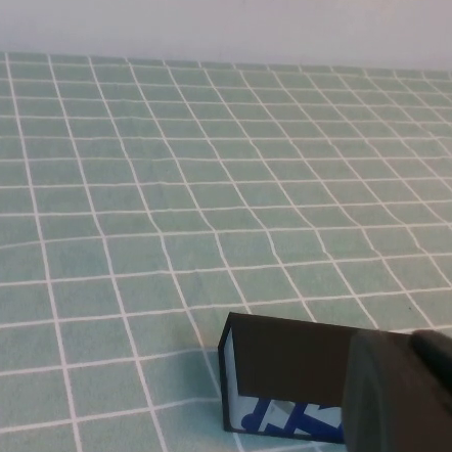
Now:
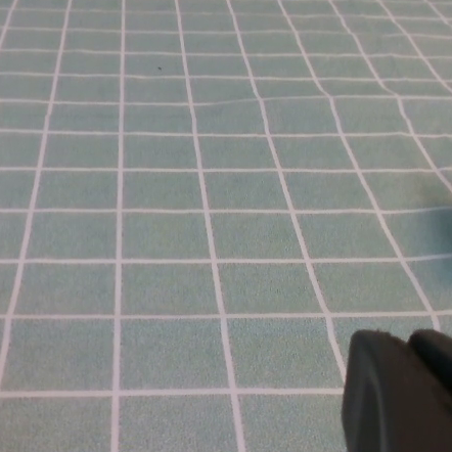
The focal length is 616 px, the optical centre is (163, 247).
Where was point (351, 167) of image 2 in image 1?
[118, 311]
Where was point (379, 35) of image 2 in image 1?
[152, 160]
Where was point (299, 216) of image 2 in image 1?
[70, 371]
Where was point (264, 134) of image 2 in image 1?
[45, 280]
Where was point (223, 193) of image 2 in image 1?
[3, 353]
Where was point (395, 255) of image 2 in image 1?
[146, 404]
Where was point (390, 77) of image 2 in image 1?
[157, 208]
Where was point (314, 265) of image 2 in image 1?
[79, 424]
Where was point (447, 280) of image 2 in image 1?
[185, 426]
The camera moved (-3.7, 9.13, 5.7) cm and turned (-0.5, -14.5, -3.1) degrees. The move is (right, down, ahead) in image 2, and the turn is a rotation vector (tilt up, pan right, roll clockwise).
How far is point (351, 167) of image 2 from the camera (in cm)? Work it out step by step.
In image 1: (118, 311)
Lens distortion: small
Without the rotation = (118, 311) rotated by (0.5, 14.5, 3.1) degrees = (272, 308)
Shift in y = 308 - 167 = 141 px
Pixels from centre = 308 - 247 = 61 px
Depth = (focal length * move down - pixels from centre * move ahead) / shift = (616 * 9.13 - 61 * 5.7) / 141 = (5624.08 - 347.7) / 141 = 5276.38 / 141 = 37.4 cm
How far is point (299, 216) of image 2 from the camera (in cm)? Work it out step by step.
In image 1: (70, 371)
Lens distortion: small
Without the rotation = (70, 371) rotated by (0.5, 14.5, 3.1) degrees = (220, 364)
Shift in y = 364 - 216 = 148 px
Pixels from centre = 364 - 247 = 117 px
Depth = (focal length * move down - pixels from centre * move ahead) / shift = (616 * 9.13 - 117 * 5.7) / 148 = (5624.08 - 666.9) / 148 = 4957.18 / 148 = 33.5 cm
